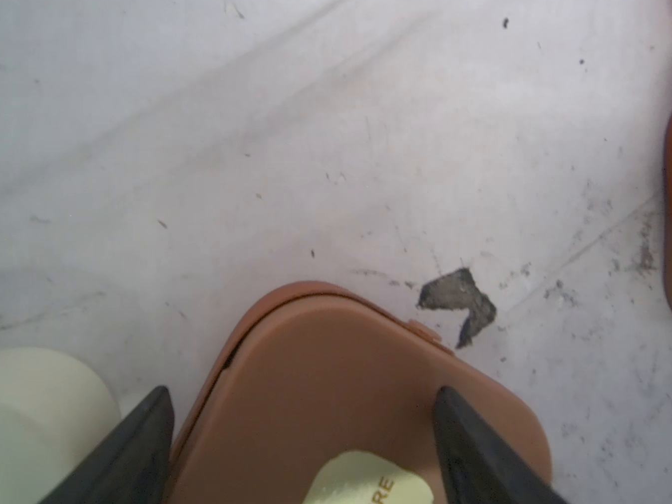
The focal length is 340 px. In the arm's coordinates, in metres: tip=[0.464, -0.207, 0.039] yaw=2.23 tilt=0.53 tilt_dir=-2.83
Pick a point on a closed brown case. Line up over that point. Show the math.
Closed brown case: pixel (328, 336)
Spot straight below the gripper: (309, 407)
Gap right in the image ~ 0.004 m
Gap up in the image ~ 0.021 m
Image right, in the arm's axes = (cos(yaw), sin(yaw)) = (cos(2.23), sin(2.23)) = (-0.612, 0.790)
Image up, in the arm's axes = (-sin(yaw), cos(yaw)) = (-0.790, -0.612)
Move = gap right * image right + gap up * image up = 0.004 * (-0.612, 0.790) + 0.021 * (-0.790, -0.612) = (-0.019, -0.010) m
Target = tip + move = (0.464, -0.207) + (-0.019, -0.010) = (0.445, -0.217) m
Distance to move = sqrt((-0.019)**2 + (-0.010)**2) = 0.021 m
Lined up already (within 0.02 m)? 0.021 >= 0.02, so no
